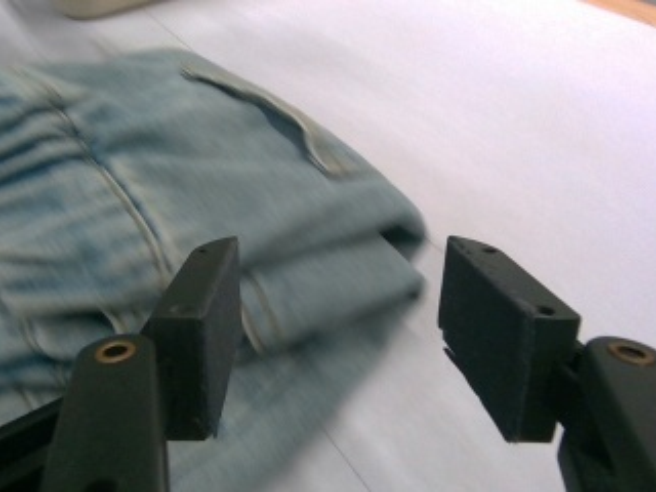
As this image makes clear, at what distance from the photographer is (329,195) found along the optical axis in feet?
0.500

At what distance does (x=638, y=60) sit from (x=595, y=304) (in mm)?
232

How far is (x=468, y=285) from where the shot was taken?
3.58 inches

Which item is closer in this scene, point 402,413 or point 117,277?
point 117,277

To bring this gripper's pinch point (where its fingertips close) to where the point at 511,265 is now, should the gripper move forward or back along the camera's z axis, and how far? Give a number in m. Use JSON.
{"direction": "back", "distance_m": 0.025}

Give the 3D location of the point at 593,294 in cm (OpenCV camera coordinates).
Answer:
(11.3, 2.1, 19.7)

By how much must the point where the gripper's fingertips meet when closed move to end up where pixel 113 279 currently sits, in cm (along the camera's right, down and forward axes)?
(-6.1, 0.3, 0.8)

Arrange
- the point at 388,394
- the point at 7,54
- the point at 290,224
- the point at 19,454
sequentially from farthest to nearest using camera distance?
the point at 7,54
the point at 388,394
the point at 290,224
the point at 19,454

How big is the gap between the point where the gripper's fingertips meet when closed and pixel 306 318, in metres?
0.037

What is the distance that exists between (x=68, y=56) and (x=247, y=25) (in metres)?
0.136

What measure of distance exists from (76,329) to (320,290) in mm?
74

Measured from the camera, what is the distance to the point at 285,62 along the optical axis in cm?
31.6

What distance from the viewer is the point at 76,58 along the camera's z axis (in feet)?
1.028

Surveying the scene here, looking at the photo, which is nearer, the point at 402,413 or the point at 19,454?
the point at 19,454

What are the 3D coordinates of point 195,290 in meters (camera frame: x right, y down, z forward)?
(-0.023, 0.008, 0.076)

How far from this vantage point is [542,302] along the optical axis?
0.075 m

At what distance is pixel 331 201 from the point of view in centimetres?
15.2

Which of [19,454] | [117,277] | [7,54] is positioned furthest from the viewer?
[7,54]

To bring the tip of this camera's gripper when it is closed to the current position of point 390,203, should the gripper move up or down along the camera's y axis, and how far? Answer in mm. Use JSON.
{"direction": "up", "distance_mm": 22}

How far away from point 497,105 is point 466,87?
0.086 feet

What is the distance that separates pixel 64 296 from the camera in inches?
5.04

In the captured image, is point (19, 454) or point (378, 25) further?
point (378, 25)

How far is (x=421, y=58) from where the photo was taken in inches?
12.78

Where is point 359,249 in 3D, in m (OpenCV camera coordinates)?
(0.011, 0.001, 0.159)

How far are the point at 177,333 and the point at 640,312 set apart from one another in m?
0.197

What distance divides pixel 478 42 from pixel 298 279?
0.934 ft

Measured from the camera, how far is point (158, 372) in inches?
2.68
